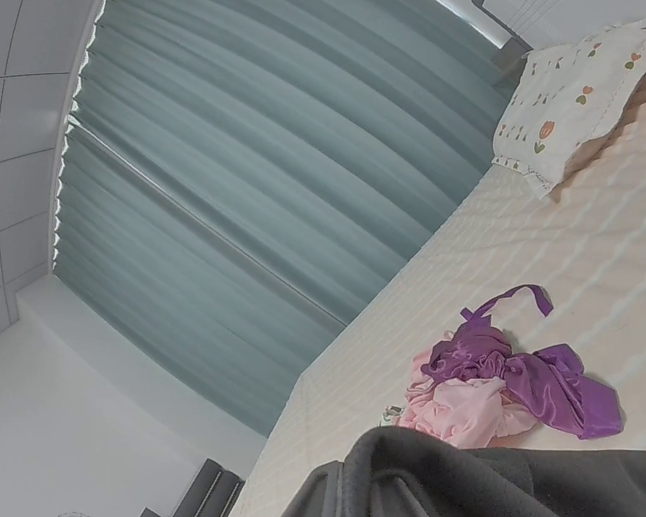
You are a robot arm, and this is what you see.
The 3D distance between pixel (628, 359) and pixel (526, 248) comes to 35.7 cm.
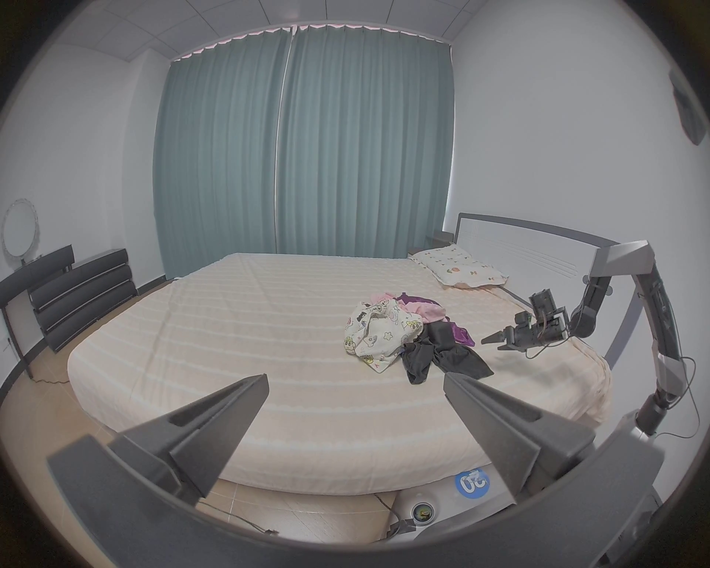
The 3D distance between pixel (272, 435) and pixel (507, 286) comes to 131.6 cm.
